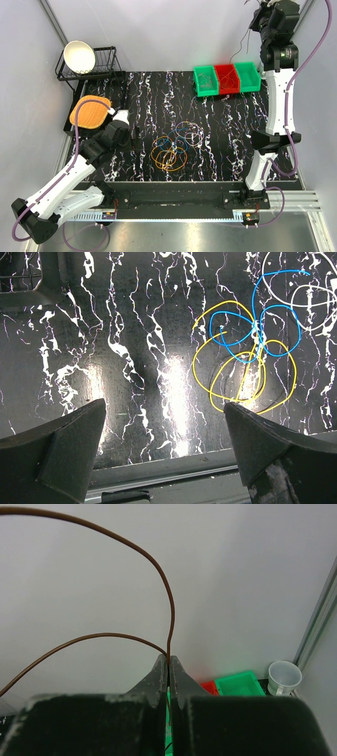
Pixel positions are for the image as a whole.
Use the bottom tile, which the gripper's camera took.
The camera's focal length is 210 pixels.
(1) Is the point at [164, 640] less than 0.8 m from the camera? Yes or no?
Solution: yes
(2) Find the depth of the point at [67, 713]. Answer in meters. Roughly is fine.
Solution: About 0.03 m from the camera.
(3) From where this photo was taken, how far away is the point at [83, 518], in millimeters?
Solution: It's roughly 313 mm from the lens.
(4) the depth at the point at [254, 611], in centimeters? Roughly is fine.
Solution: It's roughly 46 cm from the lens.
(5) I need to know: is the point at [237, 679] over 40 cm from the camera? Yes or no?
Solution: yes
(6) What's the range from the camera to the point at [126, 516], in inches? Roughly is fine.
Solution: Roughly 12 in.
